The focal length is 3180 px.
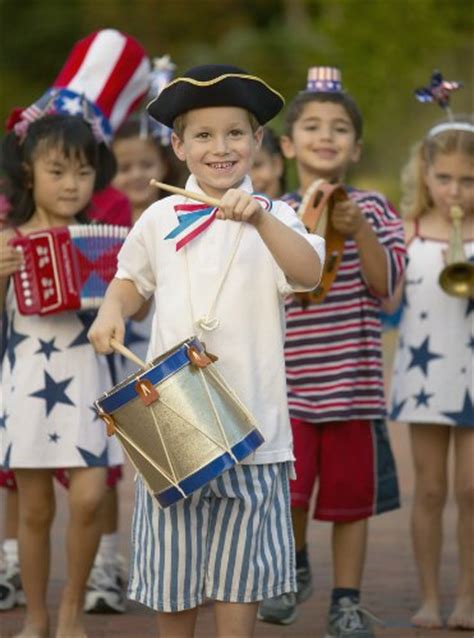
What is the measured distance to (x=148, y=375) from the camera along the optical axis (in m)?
8.51

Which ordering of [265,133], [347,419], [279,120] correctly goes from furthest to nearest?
[279,120] → [265,133] → [347,419]

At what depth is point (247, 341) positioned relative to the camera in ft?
29.5

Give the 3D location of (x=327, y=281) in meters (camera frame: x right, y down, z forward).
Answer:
(0.32, -0.13, 11.42)

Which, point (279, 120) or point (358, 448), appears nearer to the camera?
point (358, 448)

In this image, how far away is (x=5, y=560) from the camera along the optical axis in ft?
42.8

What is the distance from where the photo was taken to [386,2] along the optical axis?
4072 cm

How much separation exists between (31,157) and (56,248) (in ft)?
2.73

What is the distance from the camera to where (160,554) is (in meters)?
9.03

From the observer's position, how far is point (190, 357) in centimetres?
852

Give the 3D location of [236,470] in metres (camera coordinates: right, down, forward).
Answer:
(0.00, 0.43, 8.95)

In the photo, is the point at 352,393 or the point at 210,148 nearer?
the point at 210,148

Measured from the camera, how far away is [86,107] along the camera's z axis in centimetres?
1291

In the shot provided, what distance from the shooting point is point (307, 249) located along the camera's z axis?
886 cm

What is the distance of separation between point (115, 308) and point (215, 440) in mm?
726

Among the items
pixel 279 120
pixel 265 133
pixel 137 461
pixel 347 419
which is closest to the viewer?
pixel 137 461

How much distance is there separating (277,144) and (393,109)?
26491mm

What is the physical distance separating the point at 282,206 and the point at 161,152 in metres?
5.75

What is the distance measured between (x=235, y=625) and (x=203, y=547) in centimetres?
24

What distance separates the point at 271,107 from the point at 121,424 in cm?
111

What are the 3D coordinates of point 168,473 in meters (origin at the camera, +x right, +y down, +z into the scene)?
(-0.19, 0.42, 8.62)

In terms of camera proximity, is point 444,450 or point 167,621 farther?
point 444,450

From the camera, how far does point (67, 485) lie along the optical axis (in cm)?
1175
